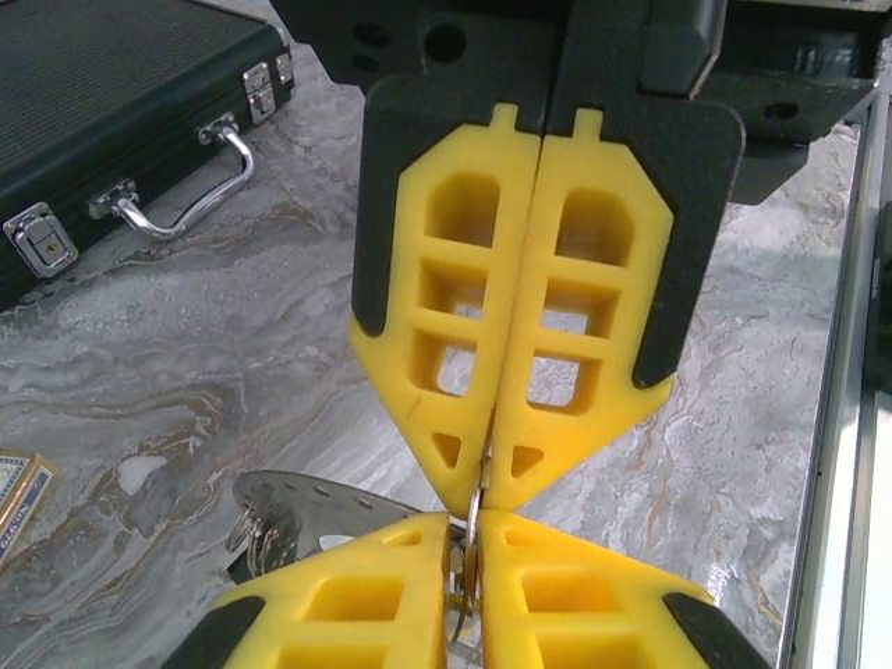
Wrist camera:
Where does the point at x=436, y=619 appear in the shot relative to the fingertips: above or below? The point at x=436, y=619 appears below the fingertips in the shot.
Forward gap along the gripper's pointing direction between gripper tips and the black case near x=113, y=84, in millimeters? Close to 319 mm.
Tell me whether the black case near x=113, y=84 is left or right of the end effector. That's left.
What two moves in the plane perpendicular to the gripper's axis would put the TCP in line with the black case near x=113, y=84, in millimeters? Move the gripper 227 mm to the left and 67 mm up.
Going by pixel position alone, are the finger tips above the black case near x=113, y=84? No.
